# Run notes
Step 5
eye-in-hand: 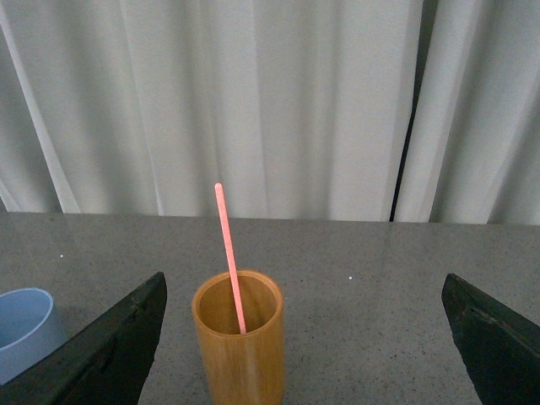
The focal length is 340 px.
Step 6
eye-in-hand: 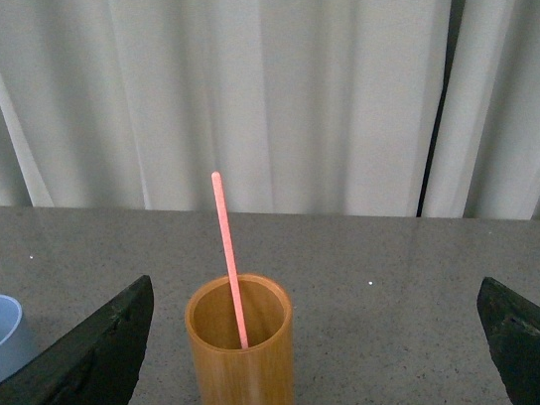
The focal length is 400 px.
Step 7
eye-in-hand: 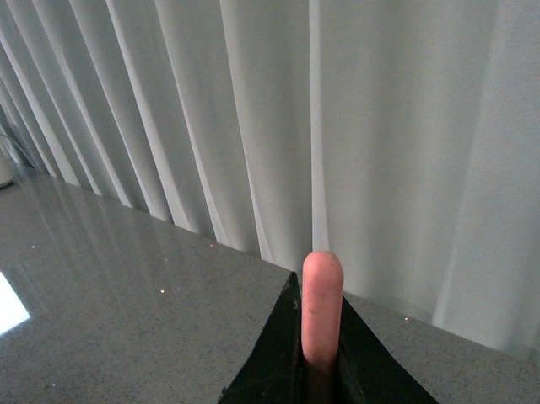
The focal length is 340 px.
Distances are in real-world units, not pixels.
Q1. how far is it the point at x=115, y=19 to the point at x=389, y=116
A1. 491 mm

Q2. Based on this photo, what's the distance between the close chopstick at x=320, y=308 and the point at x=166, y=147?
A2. 672 mm

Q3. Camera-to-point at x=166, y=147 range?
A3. 686 mm

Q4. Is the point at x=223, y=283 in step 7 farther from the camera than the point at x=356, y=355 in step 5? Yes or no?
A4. Yes

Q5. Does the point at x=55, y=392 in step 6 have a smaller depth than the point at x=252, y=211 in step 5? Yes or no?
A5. Yes

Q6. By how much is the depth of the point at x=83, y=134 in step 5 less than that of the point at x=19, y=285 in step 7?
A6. 119 mm

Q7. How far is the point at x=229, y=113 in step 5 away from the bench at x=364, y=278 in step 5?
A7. 340 mm

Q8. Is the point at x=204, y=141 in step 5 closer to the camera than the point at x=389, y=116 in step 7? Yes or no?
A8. No

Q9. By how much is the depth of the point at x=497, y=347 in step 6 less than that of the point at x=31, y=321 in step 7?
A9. 519 mm

